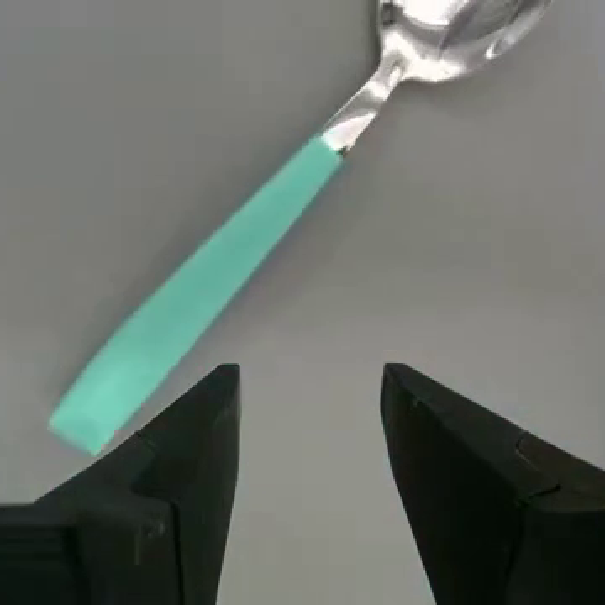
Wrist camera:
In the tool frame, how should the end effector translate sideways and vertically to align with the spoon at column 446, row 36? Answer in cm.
It's 3.7 cm to the right and 7.1 cm up.
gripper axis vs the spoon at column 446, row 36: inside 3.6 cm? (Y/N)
N
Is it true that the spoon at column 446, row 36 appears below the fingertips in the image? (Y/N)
N.
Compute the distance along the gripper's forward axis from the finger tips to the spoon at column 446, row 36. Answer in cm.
It's 7.1 cm.
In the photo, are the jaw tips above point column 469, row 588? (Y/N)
Y.
